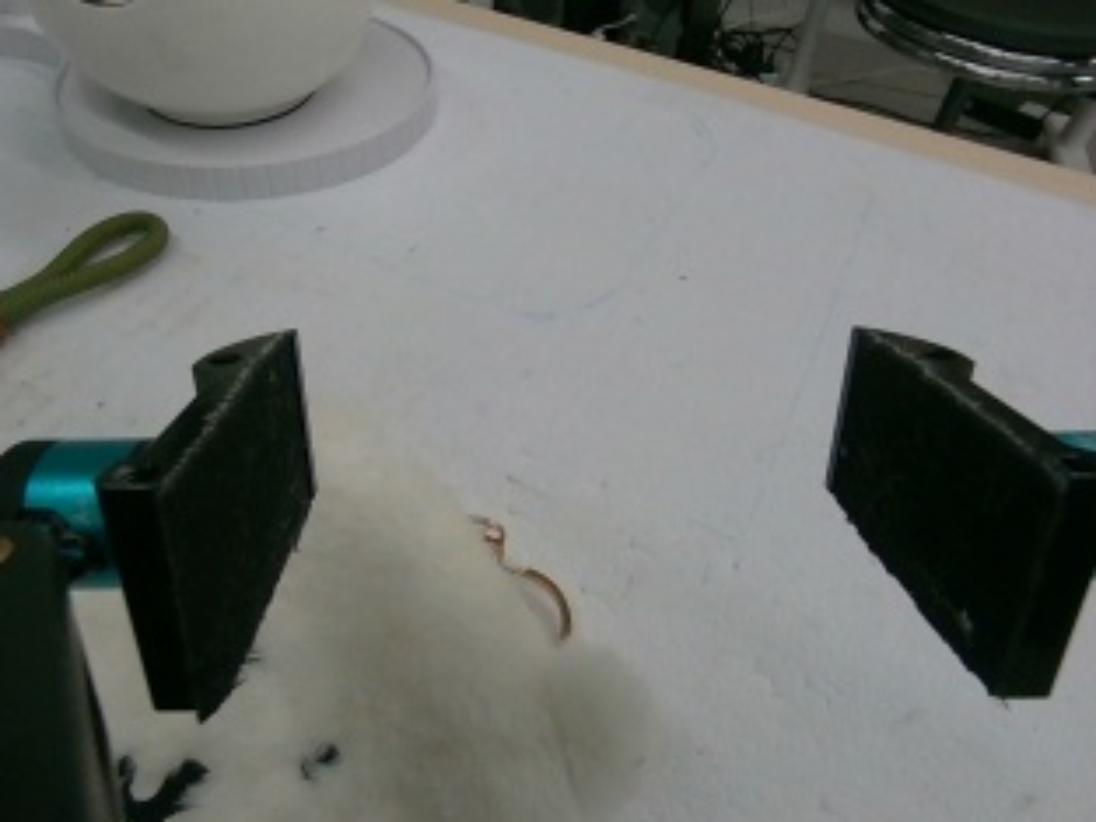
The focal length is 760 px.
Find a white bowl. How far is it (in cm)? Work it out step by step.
Location: (218, 61)
Opposite edges: (71, 62), (344, 62)
Size in pixels = 344 - 71 = 273 px
Actual size ≈ 10.1 cm
Depth = focal length × actual size / size in pixels = 760 × 10.1 / 273 = 28.1 cm
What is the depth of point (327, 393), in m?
0.229
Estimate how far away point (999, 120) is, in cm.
162.9
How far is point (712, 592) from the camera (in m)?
0.187
